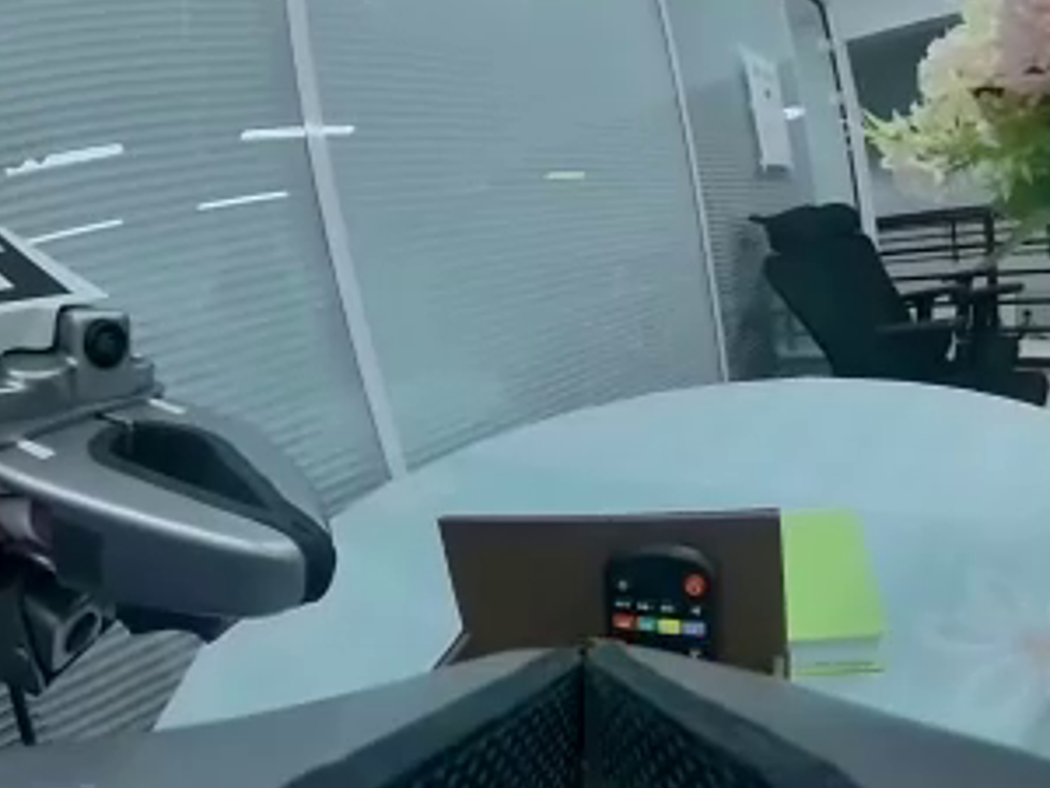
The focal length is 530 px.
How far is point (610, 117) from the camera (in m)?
1.241
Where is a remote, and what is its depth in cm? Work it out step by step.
Pixel: (656, 604)
Endpoints: (603, 602), (715, 602)
Apparent size = 715 - 603 = 112 px
Physical size: about 4.4 cm
Distance from the camera = focal length * physical size / apparent size = 530 * 4.4 / 112 = 20.8 cm
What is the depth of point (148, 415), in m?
0.159
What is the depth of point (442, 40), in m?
0.887
